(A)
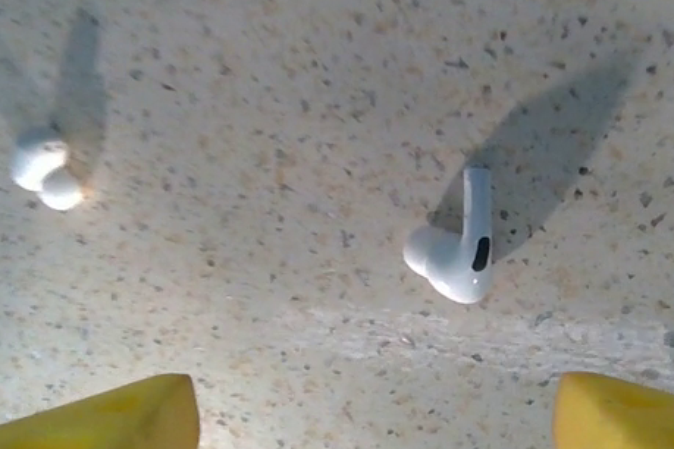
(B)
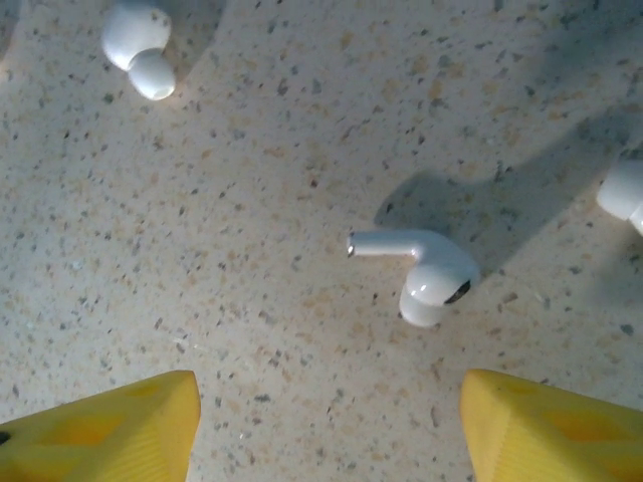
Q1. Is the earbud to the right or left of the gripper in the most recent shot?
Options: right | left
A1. left

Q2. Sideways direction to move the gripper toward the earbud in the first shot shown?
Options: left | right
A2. right

